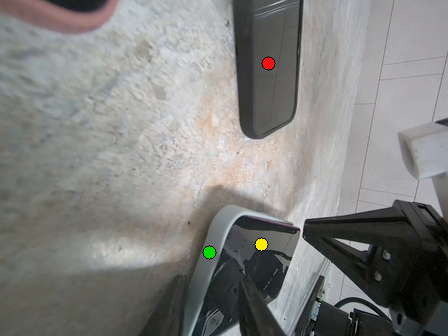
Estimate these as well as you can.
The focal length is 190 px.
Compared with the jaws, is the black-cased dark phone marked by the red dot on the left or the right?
right
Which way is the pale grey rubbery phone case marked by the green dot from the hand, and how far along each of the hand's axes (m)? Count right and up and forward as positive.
(-0.001, 0.010, 0.010)
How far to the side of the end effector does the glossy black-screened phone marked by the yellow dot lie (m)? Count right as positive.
0.033
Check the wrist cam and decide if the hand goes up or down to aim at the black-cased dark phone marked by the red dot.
up
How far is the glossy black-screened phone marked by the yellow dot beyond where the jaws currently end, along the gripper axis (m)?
0.035
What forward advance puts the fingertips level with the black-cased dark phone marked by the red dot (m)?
0.069
